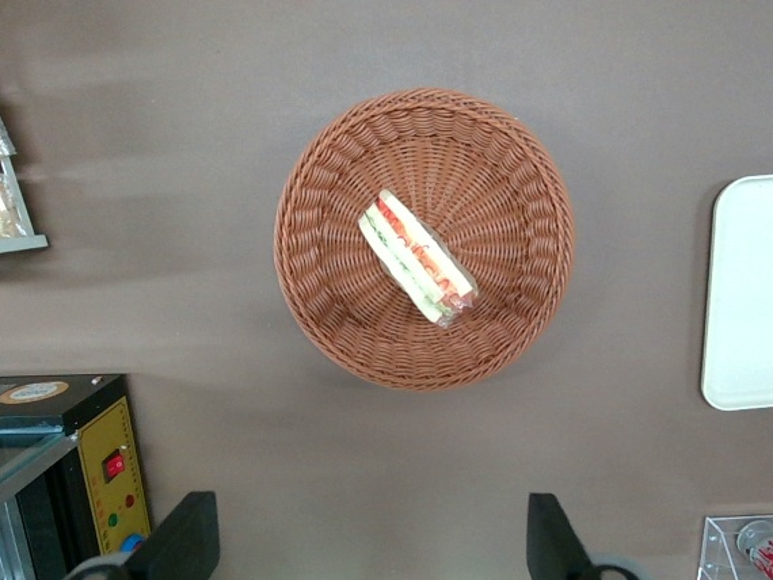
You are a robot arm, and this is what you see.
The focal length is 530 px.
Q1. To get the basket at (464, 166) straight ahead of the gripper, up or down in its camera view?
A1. Up.

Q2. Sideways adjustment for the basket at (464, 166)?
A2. Right: 0.063 metres.

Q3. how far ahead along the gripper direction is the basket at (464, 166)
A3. 0.398 metres.

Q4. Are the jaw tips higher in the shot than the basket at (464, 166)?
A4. No.

